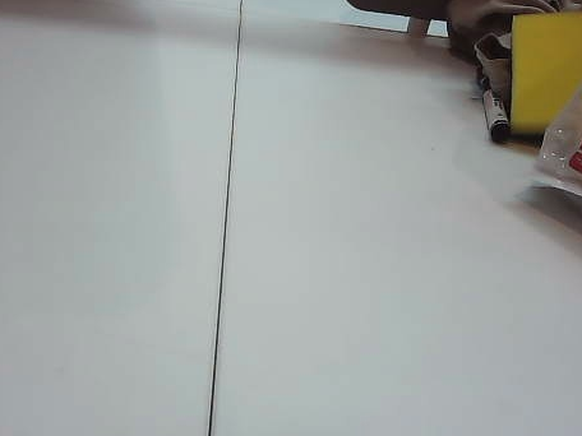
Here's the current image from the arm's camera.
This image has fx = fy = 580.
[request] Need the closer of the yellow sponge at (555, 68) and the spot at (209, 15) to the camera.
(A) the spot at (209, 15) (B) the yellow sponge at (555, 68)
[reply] B
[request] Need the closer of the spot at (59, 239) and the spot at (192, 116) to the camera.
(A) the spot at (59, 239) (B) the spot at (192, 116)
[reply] A
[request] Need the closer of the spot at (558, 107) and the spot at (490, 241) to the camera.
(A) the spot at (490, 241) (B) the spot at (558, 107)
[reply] A
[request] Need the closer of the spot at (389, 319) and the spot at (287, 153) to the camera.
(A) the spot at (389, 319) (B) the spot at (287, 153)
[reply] A
